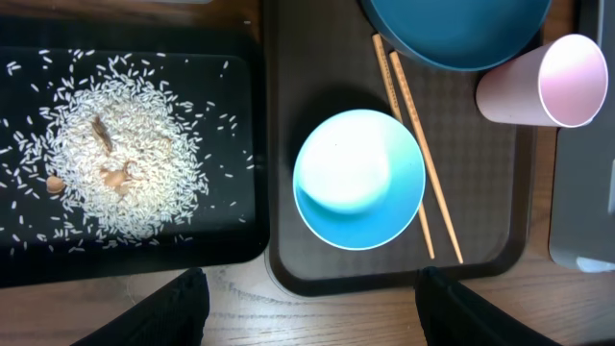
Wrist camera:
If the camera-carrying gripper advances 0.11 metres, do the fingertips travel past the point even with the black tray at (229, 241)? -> No.
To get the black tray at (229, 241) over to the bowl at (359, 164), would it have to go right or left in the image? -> Right.
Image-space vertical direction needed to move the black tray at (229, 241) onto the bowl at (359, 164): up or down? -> Up.
